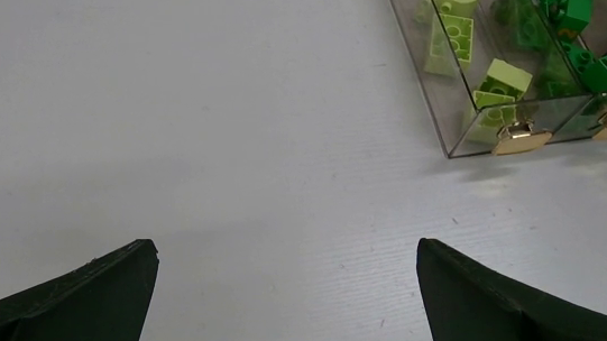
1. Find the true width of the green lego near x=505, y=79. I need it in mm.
Something like 31 mm.
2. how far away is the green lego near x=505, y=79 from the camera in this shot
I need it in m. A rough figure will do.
It's roughly 0.33 m from the lens.
